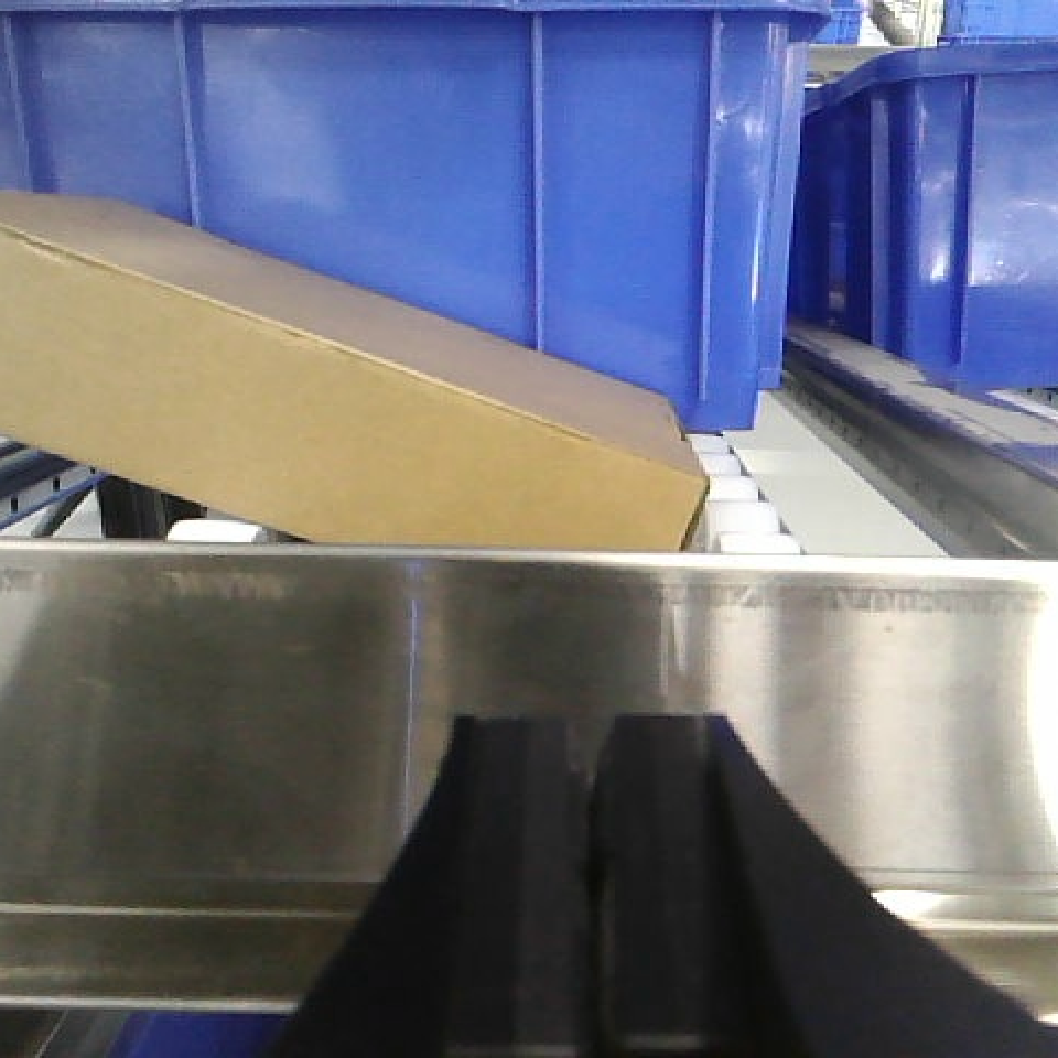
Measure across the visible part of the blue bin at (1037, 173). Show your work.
Physical size ≈ 17.3 cm
Opposite edges: (1032, 46), (1047, 385)
Size in pixels = √((1047 − 1032)² + (385 − 46)²) = 339 px
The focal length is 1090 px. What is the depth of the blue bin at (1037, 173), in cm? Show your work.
Distance from the camera = focal length × physical size / size in pixels = 1090 × 17.3 / 339 = 55.6 cm
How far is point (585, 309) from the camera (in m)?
0.43
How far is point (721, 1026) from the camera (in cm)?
7.3
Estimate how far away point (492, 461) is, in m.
0.29
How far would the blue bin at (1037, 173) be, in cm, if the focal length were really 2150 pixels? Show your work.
Distance from the camera = focal length × physical size / size in pixels = 2150 × 17.3 / 339 = 109.7 cm
